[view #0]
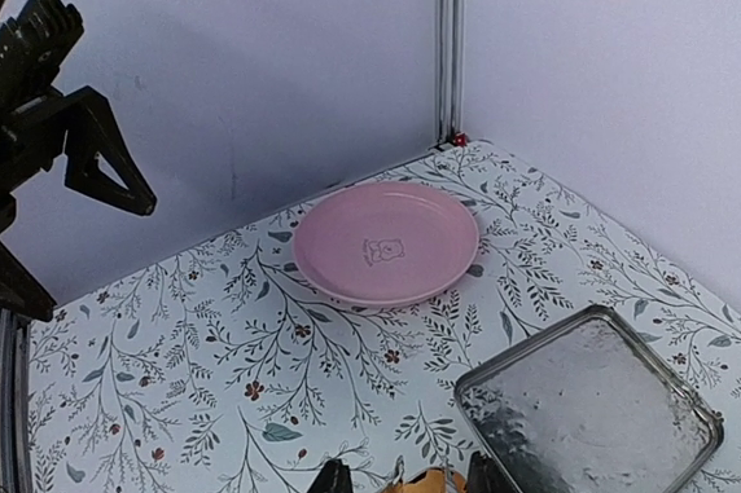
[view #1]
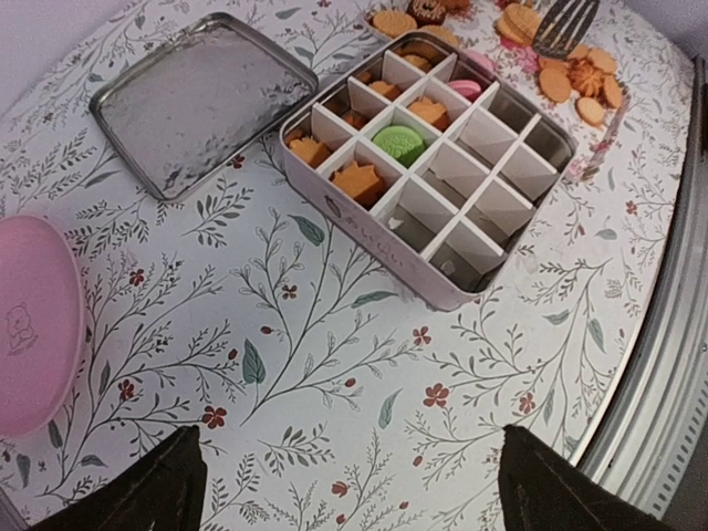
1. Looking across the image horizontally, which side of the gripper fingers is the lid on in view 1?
left
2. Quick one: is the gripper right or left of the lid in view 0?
left
